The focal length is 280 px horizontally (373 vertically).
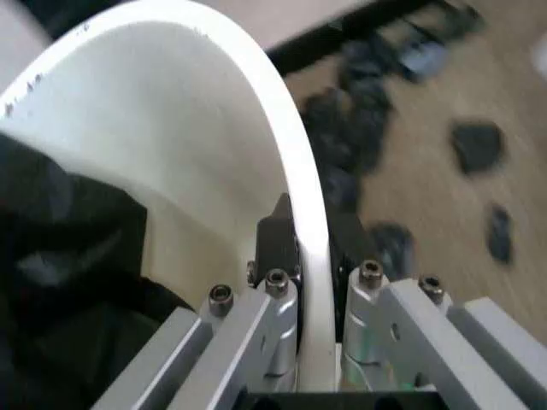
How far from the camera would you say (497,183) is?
1.104ft

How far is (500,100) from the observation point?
14.10 inches

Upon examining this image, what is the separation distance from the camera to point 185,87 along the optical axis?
16.8 cm

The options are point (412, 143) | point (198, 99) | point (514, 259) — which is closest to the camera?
point (198, 99)

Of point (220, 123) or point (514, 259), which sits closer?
point (220, 123)

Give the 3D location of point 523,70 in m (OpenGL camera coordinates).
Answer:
(0.331, 0.132, -0.357)

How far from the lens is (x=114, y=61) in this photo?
16.3 centimetres

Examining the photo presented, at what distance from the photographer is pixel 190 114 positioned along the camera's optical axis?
0.593 ft

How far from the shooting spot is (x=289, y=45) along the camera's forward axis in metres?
0.43

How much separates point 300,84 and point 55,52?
1.178ft

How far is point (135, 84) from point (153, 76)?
0.01 meters

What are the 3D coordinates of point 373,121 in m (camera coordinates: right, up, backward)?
(0.151, 0.091, -0.402)

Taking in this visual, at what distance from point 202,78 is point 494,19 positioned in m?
0.44

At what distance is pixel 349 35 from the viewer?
1.411 ft

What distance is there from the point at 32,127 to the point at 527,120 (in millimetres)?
502

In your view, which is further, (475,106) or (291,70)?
(291,70)

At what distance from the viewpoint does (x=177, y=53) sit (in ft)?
0.50

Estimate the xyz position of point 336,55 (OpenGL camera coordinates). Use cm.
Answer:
(10.8, 18.2, -44.7)

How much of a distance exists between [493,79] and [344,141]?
202 mm

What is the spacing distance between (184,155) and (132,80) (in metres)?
0.05

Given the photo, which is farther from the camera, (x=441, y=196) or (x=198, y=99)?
(x=441, y=196)

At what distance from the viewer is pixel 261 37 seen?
405 millimetres

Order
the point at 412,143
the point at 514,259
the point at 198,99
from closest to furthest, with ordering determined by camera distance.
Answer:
1. the point at 198,99
2. the point at 514,259
3. the point at 412,143
